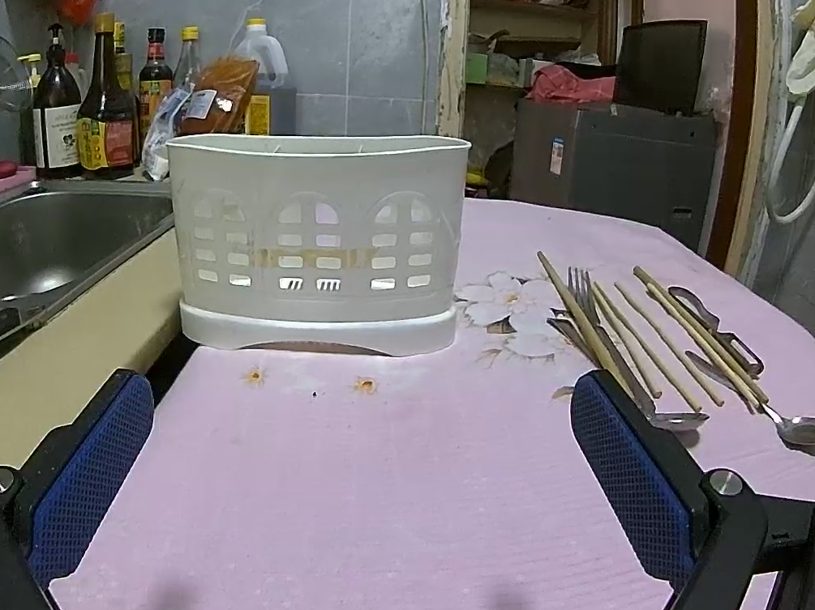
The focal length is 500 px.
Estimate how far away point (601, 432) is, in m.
0.091
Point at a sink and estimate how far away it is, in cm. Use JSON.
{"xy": [31, 237], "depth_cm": 64.1}
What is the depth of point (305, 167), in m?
0.266
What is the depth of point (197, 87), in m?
0.784
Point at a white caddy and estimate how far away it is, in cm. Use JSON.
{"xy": [319, 237], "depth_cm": 28.1}
